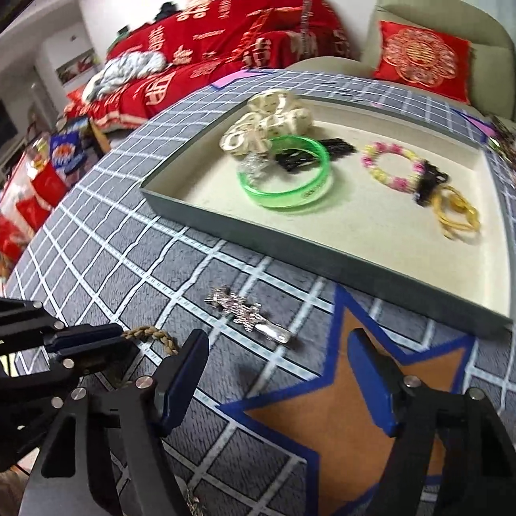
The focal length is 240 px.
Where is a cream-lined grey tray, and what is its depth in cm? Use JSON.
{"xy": [366, 237], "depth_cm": 16.4}
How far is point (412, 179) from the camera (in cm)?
18.1
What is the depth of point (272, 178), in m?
0.204
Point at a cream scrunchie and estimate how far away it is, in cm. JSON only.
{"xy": [278, 113], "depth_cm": 21.9}
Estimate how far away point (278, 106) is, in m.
0.216
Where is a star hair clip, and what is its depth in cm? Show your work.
Position in the image: (231, 303)
Edges: (243, 325), (257, 303)
Apparent span = sqrt((257 - 243)^2 + (325 - 303)^2) = 26 px
True span ≈ 1.6 cm
Distance from the camera = focal length * true span / apparent span = 240 * 1.6 / 26 = 14.8 cm
